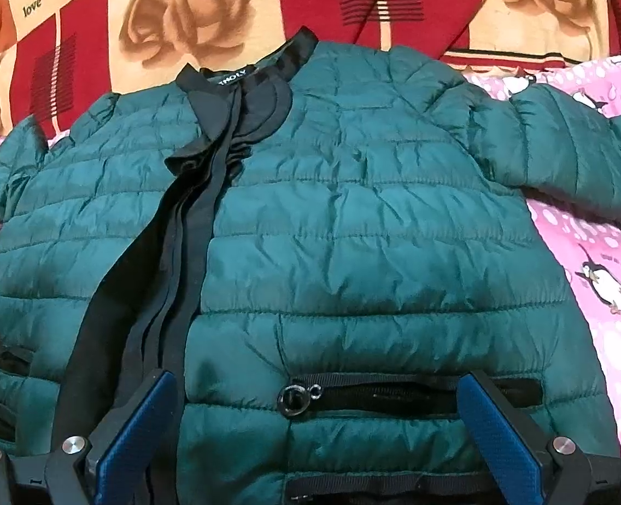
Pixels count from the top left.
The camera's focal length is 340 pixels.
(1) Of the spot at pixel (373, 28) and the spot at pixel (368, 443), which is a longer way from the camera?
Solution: Between the spot at pixel (373, 28) and the spot at pixel (368, 443), the more distant from the lens is the spot at pixel (373, 28).
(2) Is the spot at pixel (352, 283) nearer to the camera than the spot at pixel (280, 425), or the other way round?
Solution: Of the spot at pixel (280, 425) and the spot at pixel (352, 283), the one in front from the camera's view is the spot at pixel (280, 425).
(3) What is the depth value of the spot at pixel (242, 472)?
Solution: The camera sees the spot at pixel (242, 472) at a depth of 106 millimetres.
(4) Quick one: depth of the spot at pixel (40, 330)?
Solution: The spot at pixel (40, 330) sits 151 millimetres from the camera.
